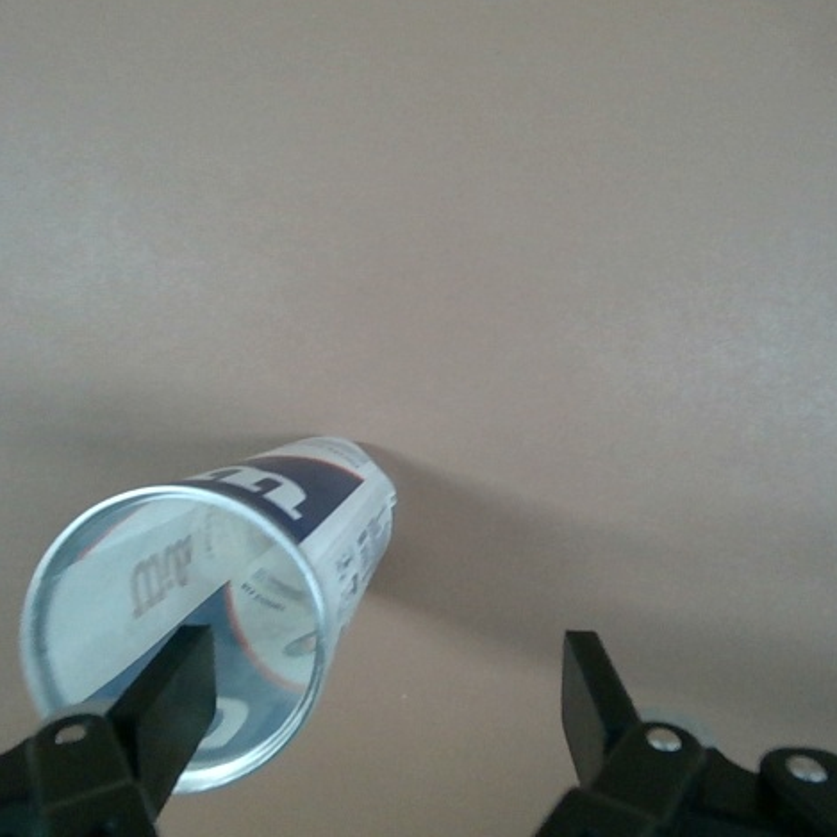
**How much does the wrist need to advance for the fingertips to be even with the can at (x=220, y=577)?
[a] 2 in [b] 4 in**
[b] 4 in

**lateral offset of the can at (x=220, y=577) from the gripper fingers?
[a] 3 in right [b] 3 in left**
[b] 3 in left

